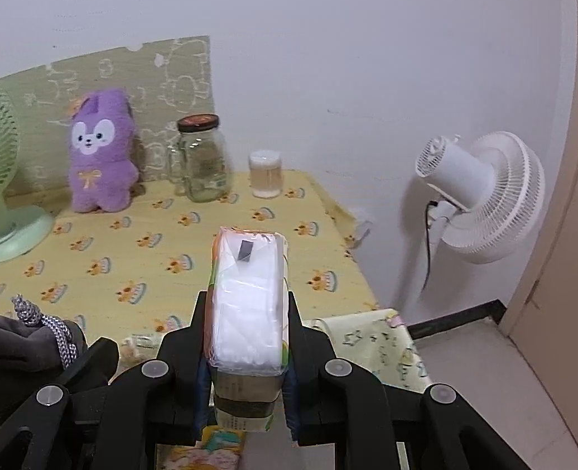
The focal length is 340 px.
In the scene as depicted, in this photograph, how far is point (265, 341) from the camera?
8.8 cm

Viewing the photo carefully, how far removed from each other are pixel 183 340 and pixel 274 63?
599 millimetres

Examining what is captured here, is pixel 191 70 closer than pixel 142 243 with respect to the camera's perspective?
No

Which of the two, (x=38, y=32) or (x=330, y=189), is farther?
(x=330, y=189)

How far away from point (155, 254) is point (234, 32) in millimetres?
409

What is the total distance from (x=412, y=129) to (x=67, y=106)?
2.374 feet

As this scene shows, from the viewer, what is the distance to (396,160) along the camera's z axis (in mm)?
745

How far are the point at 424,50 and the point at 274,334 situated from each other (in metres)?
0.733

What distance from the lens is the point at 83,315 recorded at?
342 mm

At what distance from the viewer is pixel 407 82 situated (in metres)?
0.650

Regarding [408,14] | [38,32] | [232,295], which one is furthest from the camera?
[408,14]

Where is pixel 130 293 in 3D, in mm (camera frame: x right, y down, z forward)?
(-189, 74, 380)

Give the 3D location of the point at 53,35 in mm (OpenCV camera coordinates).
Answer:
(-422, -368, 442)

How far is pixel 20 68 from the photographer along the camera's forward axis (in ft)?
1.482

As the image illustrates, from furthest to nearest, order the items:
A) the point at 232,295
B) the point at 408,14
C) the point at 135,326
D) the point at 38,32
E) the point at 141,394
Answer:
1. the point at 408,14
2. the point at 38,32
3. the point at 135,326
4. the point at 232,295
5. the point at 141,394

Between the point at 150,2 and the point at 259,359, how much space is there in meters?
0.624

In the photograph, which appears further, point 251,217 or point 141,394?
point 251,217

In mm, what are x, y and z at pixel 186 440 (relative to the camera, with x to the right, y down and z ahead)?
(-22, 48, 67)

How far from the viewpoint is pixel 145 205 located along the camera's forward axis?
1.850 feet

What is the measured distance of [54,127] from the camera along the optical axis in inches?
21.17

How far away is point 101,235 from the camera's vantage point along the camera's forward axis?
481mm

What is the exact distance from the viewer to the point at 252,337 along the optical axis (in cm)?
8.8

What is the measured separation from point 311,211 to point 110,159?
34.7 centimetres
